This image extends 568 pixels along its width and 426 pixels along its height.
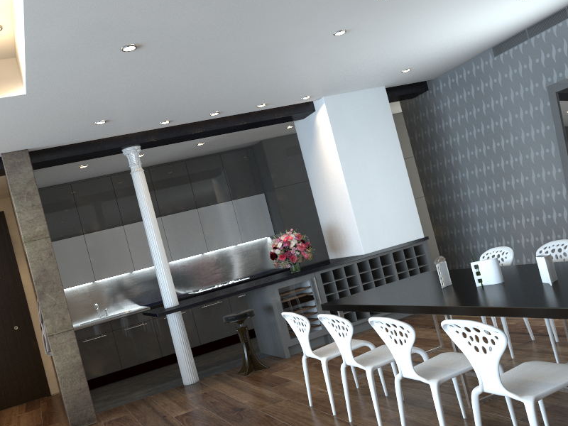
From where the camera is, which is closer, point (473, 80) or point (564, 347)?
point (564, 347)

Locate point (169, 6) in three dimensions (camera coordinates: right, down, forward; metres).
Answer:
(-0.72, -1.29, 3.98)

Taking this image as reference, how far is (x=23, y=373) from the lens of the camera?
29.6 ft

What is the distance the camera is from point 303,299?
300 inches

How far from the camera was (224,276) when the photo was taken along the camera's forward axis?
10400mm

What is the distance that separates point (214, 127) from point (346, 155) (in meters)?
1.71

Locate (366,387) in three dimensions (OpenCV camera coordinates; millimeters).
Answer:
(702, 1481, 5332)

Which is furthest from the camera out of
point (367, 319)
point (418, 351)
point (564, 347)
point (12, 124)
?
point (367, 319)

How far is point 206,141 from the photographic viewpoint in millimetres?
9001

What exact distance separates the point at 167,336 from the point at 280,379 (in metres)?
3.20

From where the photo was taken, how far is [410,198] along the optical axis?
8336 mm

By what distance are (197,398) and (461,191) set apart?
4.68 m

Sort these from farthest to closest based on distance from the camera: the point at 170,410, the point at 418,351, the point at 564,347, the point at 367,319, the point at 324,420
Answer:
the point at 367,319, the point at 170,410, the point at 564,347, the point at 324,420, the point at 418,351

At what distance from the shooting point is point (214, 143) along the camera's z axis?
9.29m

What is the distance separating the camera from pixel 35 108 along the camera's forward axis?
17.4 feet

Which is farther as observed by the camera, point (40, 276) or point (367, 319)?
point (367, 319)

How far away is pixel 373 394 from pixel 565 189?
430 centimetres

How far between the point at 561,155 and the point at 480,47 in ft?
5.26

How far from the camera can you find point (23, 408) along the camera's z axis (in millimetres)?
8557

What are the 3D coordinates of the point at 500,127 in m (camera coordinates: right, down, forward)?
(2.68, -1.05, 7.93)

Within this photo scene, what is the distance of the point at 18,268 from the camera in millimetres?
9104

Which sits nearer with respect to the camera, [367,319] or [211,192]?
[367,319]

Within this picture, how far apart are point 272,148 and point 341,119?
2.27 meters
